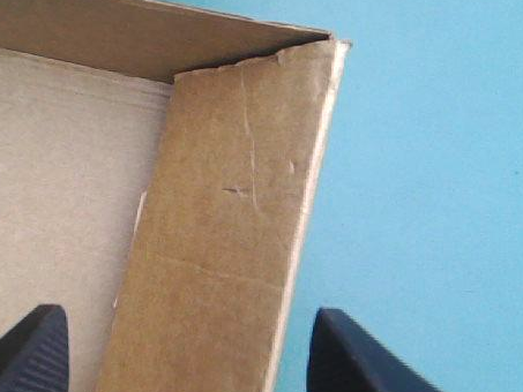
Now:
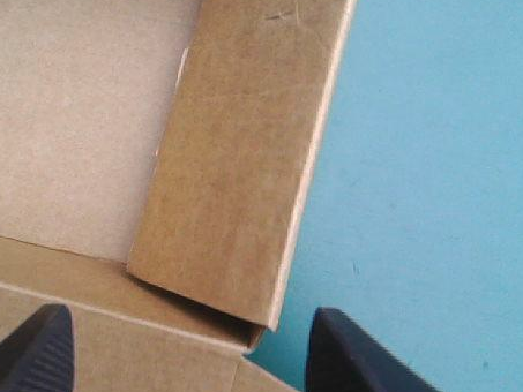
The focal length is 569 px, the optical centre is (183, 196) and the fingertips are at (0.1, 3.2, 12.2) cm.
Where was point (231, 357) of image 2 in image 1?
out of view
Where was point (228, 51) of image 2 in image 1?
[185, 211]
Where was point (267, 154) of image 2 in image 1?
[227, 350]
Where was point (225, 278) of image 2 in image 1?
out of view
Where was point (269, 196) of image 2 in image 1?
out of view
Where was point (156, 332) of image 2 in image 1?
out of view
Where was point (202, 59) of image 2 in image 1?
[160, 210]
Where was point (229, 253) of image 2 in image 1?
out of view
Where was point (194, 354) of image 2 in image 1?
out of view
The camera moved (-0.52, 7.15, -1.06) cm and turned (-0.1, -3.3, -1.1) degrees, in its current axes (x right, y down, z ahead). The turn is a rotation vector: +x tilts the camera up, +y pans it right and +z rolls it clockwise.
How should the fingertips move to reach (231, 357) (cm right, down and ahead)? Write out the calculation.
In image 1: out of view, so can't triangulate
Depth by eye ≈ 18.2 cm
Right of the camera = (x − centre x) × depth ÷ focal length = (231 − 183) × 18.2 ÷ 569 = 1.5 cm
Down from the camera = (y − centre y) × depth ÷ focal length = (357 − 196) × 18.2 ÷ 569 = 5.1 cm
From the fingertips = (right, down, depth) − fingertips = (1.5, 5.1, 18.2) − (0.1, 3.2, 12.2) = (1.4, 1.9, 6.0) cm
Between the fingers? no
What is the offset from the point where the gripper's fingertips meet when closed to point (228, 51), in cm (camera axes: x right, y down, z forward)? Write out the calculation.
In image 1: (185, 211)
Lens distortion: small
Corrected for the turn = (185, 211) rotated by (0.1, 3.3, 1.1) degrees = (218, 210)
Parallax in y = 210 − 51 = 159 px
Pixels from centre = 210 − 196 = 14 px
Depth = (focal length × move down − pixels from centre × move ahead) ÷ parallax = (569 × 7.15 − 14 × (-1.06)) ÷ 159 = (4068.35 − (-14.84)) ÷ 159 = 4083.19 ÷ 159 = 25.7 cm
Right of the camera = (x − centre x) × depth ÷ focal length = (228 − 183) × 25.7 ÷ 569 = 2.0 cm
Down from the camera = (y − centre y) × depth ÷ focal length = (51 − 196) × 25.7 ÷ 569 = -6.5 cm
From the fingertips = (right, down, depth) − fingertips = (2.0, -6.5, 25.7) − (0.1, 3.2, 12.2) = (1.9, -9.7, 13.5) cm
Between the fingers? no
